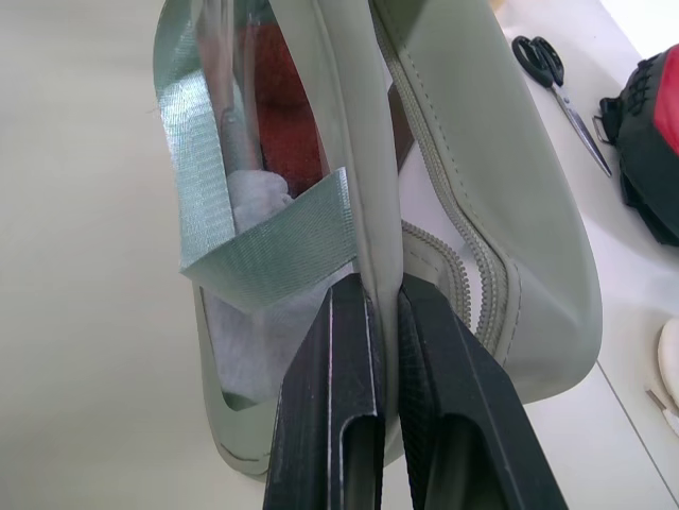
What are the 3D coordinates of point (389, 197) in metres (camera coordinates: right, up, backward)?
(0.011, 0.012, -0.086)

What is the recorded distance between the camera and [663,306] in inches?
14.18

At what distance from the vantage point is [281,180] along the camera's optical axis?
0.157m

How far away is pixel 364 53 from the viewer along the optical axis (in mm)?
88

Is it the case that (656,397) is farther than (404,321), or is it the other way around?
(656,397)

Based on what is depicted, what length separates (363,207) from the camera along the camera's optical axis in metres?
0.085

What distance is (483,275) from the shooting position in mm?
100

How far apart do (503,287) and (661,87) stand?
43.1 cm

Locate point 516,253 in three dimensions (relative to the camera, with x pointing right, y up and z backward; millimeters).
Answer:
(46, 0, -105)

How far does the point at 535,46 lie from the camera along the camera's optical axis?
0.450 meters

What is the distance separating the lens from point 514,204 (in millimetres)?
110

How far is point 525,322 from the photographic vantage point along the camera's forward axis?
9.5 centimetres

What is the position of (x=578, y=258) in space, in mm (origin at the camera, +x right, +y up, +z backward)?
(63, -1, -108)

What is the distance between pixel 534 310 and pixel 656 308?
348 millimetres

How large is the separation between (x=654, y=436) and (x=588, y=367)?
0.272 m

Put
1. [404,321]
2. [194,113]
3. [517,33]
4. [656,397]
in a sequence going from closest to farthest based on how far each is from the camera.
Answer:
[404,321] → [194,113] → [656,397] → [517,33]

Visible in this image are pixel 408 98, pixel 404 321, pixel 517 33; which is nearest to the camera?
pixel 404 321

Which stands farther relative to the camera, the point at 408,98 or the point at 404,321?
the point at 408,98

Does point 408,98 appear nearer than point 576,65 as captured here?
Yes

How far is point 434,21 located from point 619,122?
0.433 meters

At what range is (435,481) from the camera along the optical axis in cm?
6.3

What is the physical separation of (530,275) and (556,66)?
456 millimetres

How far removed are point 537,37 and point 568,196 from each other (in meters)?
0.439
